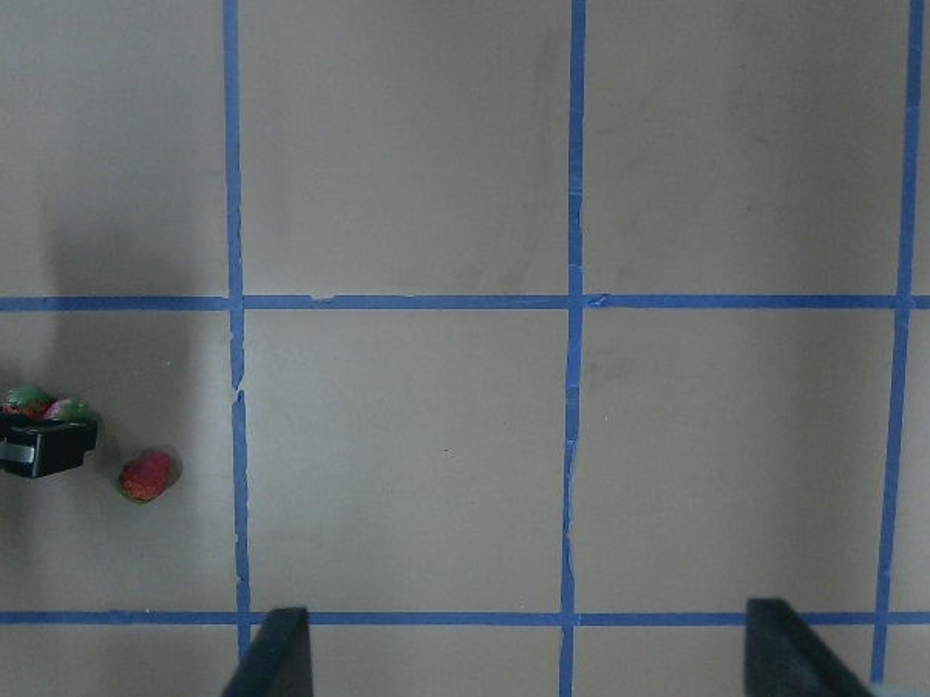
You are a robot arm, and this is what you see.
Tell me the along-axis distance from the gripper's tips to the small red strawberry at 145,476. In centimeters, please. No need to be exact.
About 34 cm.

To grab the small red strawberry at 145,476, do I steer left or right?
Left.

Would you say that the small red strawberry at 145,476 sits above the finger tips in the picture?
Yes.

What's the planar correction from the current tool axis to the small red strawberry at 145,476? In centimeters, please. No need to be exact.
Left 24 cm; down 6 cm.

